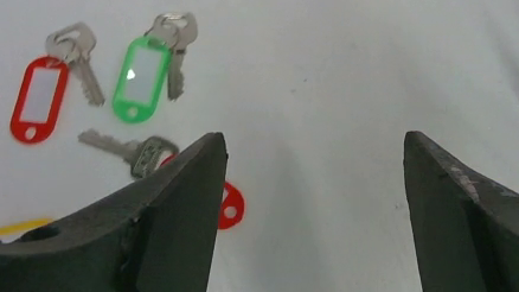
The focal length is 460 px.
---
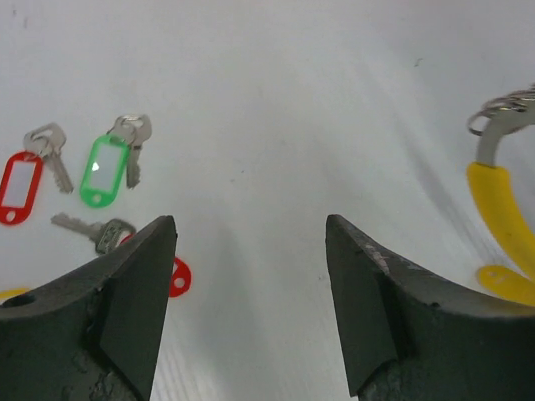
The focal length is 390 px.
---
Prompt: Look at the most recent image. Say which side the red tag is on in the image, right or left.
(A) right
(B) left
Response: B

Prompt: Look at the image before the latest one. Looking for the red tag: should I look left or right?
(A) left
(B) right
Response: A

